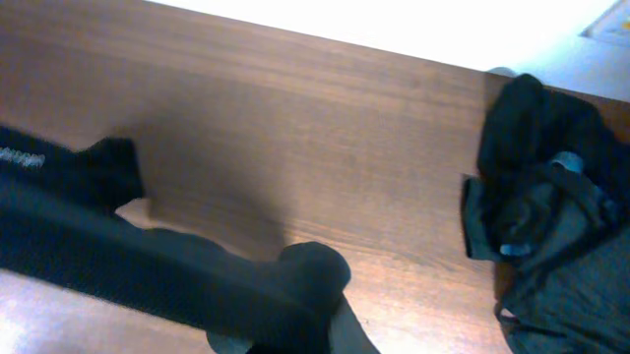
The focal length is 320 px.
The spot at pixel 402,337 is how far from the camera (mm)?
483 millimetres from the camera.
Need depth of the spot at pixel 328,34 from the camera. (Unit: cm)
I'd say 65.9 centimetres.
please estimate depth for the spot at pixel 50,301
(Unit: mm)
462 millimetres from the camera.
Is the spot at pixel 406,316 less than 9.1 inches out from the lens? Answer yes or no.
no
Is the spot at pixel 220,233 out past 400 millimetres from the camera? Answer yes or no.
yes
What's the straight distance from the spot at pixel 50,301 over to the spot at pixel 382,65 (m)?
I get 0.695 metres.
